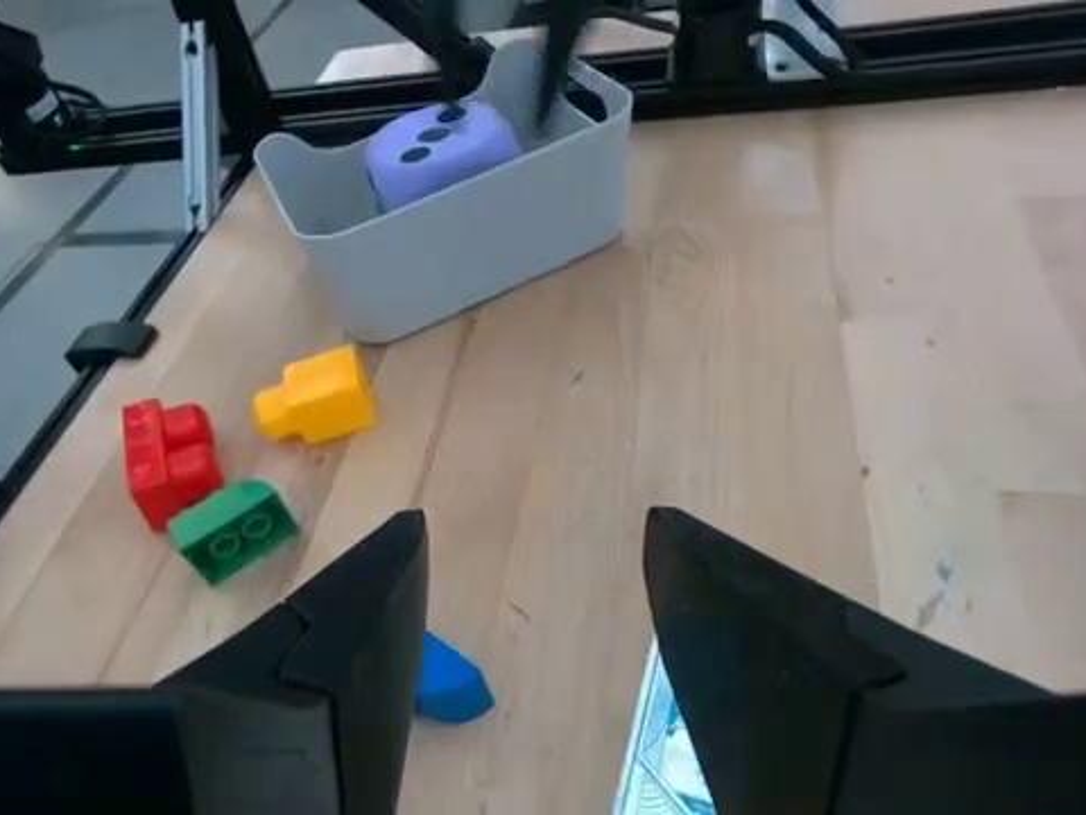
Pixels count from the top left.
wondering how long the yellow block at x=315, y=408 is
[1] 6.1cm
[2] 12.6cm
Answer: 1
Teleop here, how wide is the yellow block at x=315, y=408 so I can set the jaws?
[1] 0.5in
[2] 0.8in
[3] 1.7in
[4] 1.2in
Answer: 3
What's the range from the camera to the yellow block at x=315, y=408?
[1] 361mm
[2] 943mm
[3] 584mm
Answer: 1
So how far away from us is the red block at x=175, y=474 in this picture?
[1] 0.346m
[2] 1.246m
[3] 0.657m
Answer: 1
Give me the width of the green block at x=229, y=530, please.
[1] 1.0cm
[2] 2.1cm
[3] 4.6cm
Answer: 3
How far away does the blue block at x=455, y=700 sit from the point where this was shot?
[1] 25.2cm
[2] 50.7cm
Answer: 1
